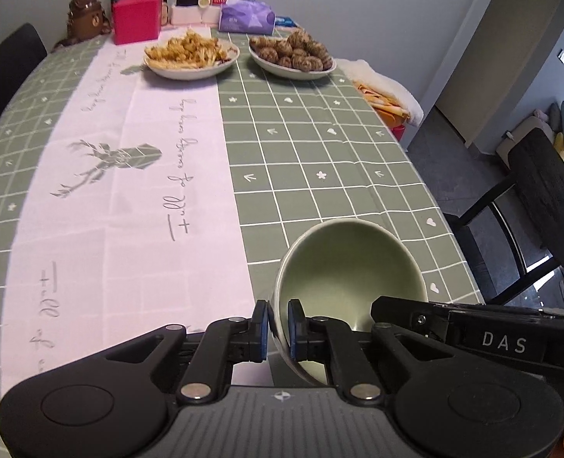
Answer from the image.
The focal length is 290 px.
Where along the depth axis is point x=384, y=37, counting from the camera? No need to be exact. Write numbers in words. ninety-five centimetres
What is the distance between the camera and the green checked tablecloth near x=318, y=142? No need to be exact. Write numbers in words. forty-three centimetres
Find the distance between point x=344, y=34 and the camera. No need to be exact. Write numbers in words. ninety-two centimetres
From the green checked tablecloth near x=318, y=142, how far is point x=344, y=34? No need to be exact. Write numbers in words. eighty-one centimetres
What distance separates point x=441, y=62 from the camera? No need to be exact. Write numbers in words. one hundred eight centimetres
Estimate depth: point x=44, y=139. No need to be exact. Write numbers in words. thirty-three centimetres
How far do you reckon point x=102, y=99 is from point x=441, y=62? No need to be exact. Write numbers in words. one hundred forty-two centimetres
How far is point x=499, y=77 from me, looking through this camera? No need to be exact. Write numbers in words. one hundred fifty-two centimetres
